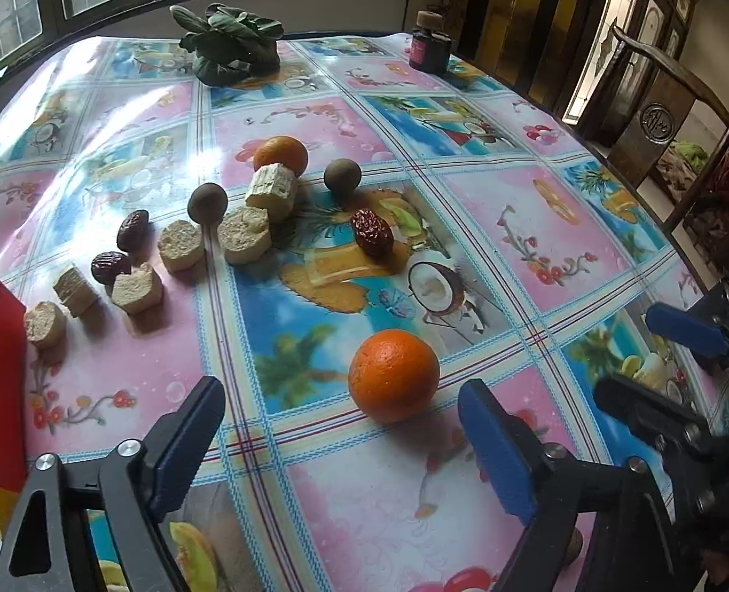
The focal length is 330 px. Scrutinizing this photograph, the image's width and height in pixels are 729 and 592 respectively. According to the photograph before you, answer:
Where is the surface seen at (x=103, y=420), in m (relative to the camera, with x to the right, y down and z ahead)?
(-0.118, 0.057, 0.107)

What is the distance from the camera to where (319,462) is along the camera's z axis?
11.7cm

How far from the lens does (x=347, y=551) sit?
0.097m

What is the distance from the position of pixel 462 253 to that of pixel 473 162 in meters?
0.111

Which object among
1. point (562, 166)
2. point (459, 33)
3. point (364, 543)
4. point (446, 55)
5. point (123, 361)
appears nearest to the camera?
point (364, 543)

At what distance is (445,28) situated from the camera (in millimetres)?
1081

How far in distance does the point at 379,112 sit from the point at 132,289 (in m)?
0.258

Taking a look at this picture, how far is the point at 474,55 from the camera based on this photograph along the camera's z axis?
1.100 metres

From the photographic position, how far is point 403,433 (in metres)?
0.127

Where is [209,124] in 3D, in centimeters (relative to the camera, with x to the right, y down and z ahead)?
(-13.6, -15.5, 24.3)

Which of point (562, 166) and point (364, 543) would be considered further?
point (562, 166)

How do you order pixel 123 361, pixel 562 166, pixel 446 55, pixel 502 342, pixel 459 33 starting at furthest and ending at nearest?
pixel 459 33, pixel 446 55, pixel 562 166, pixel 502 342, pixel 123 361

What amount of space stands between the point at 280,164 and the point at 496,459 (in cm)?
17.8

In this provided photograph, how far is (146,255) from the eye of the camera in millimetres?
159

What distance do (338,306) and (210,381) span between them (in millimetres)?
75

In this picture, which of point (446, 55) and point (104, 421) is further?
point (446, 55)

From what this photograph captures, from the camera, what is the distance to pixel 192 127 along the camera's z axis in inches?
9.42

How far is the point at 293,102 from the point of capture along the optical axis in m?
0.276

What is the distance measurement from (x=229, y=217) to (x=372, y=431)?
0.126 metres

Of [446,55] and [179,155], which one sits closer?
[179,155]

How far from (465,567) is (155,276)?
19.5 centimetres

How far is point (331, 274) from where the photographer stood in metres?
0.168

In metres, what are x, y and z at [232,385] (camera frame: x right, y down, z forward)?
(-0.056, 0.038, 0.128)
